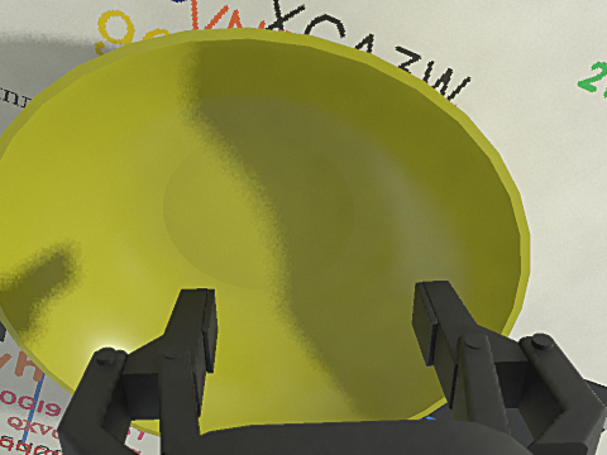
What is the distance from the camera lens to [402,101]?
19.7 cm

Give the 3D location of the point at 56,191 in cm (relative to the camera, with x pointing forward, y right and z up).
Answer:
(22.4, -8.9, 1.3)

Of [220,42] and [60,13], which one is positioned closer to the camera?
[220,42]

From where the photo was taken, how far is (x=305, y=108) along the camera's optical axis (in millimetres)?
222

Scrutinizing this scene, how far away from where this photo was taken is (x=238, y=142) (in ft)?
0.77

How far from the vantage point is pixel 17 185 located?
20.6 centimetres

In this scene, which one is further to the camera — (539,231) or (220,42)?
(539,231)

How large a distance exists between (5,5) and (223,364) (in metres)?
0.17

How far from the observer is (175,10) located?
8.23 inches

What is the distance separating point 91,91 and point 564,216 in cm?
18.7

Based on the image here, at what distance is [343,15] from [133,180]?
0.329ft

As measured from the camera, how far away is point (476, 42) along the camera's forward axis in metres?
0.21

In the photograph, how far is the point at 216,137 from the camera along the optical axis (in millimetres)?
233

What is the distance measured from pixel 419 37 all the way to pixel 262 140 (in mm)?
66

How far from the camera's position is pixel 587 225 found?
0.854 feet

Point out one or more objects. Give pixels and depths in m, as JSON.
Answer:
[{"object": "bowl", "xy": [252, 219], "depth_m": 0.255}]

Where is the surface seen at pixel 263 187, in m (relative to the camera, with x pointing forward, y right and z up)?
(0.246, -0.016, 0.016)
